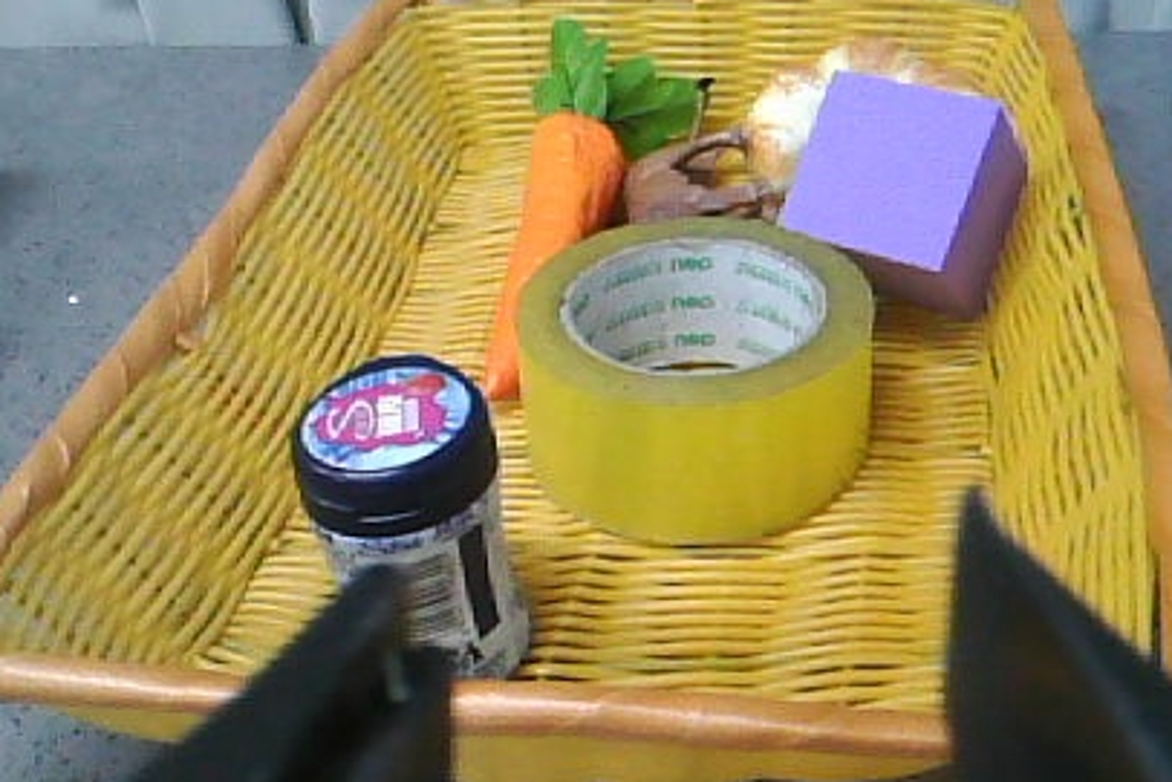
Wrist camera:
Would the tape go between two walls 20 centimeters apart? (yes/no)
Yes

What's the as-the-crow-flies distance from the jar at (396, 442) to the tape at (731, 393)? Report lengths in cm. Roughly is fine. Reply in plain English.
About 10 centimeters, straight-line.

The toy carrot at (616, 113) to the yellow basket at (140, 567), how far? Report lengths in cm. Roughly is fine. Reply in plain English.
Just about 28 centimeters.

